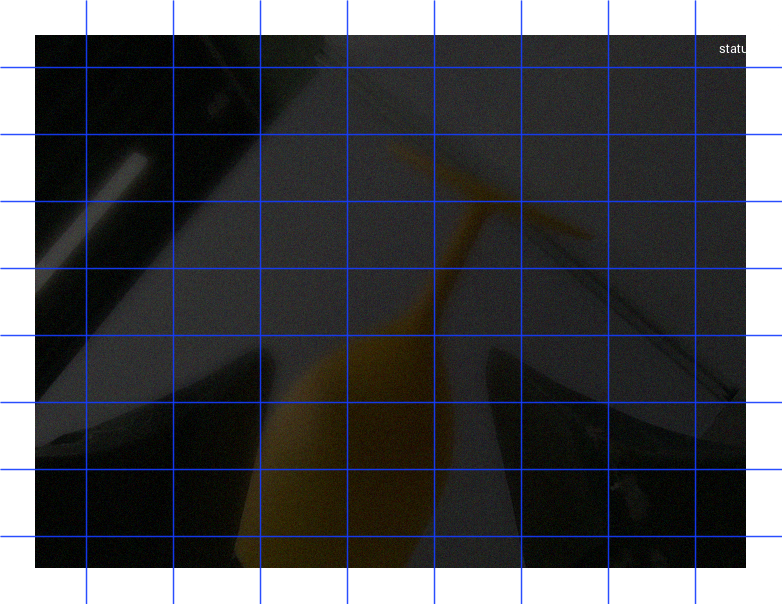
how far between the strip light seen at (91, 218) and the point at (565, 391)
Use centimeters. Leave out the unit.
254.0

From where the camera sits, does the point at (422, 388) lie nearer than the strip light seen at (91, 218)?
Yes

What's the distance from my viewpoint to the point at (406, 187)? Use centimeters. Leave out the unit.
78.6

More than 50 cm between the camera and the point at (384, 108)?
Yes

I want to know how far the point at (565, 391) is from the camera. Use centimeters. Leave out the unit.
10.3

